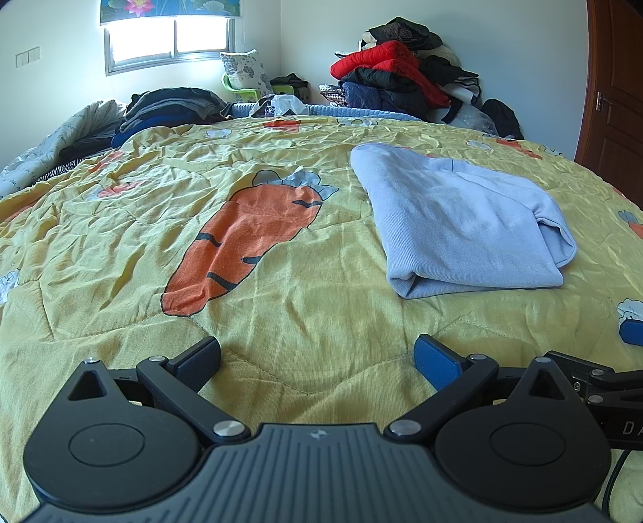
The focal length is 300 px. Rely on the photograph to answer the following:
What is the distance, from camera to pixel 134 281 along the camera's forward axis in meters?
0.19

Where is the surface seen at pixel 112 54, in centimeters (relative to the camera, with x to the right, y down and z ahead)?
(-138.9, -144.4, 128.4)

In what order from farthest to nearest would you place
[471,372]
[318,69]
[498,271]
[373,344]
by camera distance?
[318,69] → [498,271] → [373,344] → [471,372]

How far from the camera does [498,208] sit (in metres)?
0.22

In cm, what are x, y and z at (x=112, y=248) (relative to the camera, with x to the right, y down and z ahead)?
(-18.2, -1.7, 22.2)

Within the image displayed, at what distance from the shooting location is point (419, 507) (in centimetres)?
3.6

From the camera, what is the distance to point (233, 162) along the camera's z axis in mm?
389

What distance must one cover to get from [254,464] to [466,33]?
7.942ft

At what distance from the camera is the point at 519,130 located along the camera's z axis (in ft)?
4.98

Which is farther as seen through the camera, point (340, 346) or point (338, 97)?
point (338, 97)

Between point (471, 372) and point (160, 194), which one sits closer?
point (471, 372)

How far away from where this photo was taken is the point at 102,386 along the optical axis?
68mm

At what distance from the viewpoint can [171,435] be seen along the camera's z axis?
0.05 meters

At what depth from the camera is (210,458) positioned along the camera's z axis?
4.9 cm

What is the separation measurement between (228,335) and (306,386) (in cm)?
5.2

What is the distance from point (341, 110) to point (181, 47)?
1847mm

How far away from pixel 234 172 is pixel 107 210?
16.1 centimetres

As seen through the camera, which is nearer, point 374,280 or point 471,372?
point 471,372

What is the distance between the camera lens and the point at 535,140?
154.4cm

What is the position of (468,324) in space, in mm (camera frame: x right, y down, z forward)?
(87, 33, 156)

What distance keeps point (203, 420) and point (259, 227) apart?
0.648 ft

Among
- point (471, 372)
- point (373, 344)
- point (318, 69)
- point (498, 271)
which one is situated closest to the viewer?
point (471, 372)

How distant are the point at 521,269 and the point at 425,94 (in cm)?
164.4
